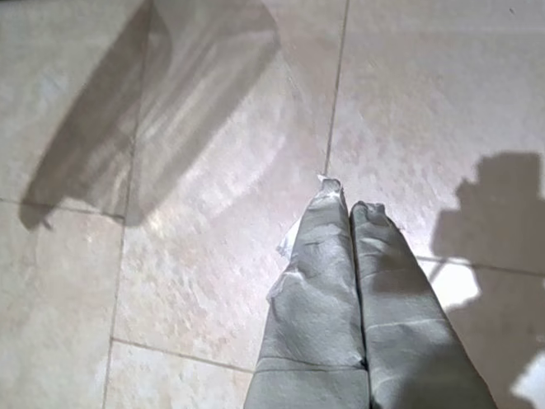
The distance between the lens and the spot at pixel (101, 261) is 90.4 centimeters.
The tiled floor @ (44, 367) appears at a camera distance of 94.0 centimeters.
From the viewpoint of this photo, the spot at pixel (250, 300) is 79.2 centimeters away.
Seen from the camera, the spot at pixel (122, 246) lies at a depth of 88.9 centimeters.
